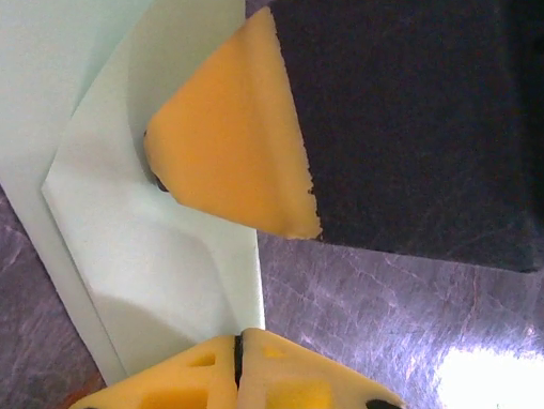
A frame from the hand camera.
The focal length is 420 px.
the paper at pixel (x=144, y=263) z distance from camera (cm) ... 8.5
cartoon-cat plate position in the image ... no cartoon-cat plate in this image
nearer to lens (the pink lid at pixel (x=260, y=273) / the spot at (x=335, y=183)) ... no pink lid in this image
